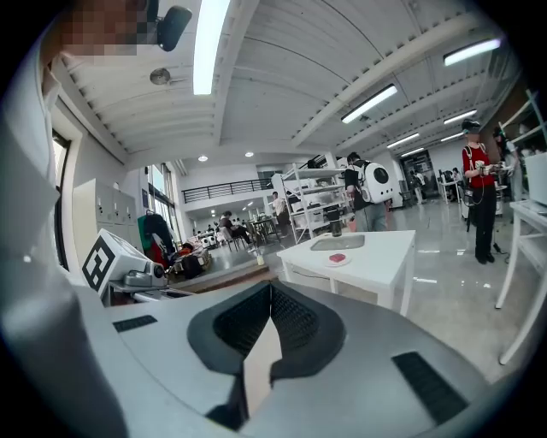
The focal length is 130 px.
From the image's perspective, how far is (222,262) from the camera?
9.674 ft

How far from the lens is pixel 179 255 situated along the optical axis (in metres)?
2.383

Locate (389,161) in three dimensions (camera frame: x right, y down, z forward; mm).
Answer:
(4359, -2094, 3658)

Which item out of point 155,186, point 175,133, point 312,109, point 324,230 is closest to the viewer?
point 175,133

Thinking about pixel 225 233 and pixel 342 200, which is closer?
pixel 342 200

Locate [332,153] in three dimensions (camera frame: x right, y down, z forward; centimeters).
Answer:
(198.7, -211.2, 382.9)

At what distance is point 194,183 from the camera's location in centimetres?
536.2

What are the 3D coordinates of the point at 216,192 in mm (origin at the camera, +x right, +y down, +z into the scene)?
(-2500, -1070, 5417)

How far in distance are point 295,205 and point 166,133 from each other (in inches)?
118.65

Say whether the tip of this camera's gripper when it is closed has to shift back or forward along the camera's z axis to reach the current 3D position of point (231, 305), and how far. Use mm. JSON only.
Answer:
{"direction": "back", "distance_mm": 43}

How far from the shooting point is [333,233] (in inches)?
41.08

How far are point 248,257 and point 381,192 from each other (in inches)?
110.44

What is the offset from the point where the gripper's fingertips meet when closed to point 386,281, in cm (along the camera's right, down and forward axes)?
(37.7, 15.8, 20.8)

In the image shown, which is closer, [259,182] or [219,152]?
[219,152]

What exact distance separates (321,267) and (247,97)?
2401 mm

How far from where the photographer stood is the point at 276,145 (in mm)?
3006

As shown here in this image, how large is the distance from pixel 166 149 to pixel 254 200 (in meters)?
3.645

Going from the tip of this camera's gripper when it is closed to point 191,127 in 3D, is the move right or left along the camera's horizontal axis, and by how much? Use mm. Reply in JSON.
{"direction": "left", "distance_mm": 1463}

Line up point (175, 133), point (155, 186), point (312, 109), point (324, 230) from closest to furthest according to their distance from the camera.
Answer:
1. point (175, 133)
2. point (312, 109)
3. point (324, 230)
4. point (155, 186)

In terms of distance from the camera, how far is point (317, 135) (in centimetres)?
308.6

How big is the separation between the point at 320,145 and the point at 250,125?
2374 mm

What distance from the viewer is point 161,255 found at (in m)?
2.076

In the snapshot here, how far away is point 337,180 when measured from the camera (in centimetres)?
376.4

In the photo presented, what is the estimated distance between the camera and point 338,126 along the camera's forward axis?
9.004 ft

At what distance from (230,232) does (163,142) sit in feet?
9.194

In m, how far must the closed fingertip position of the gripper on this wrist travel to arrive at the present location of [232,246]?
4.332

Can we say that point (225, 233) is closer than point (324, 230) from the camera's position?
No
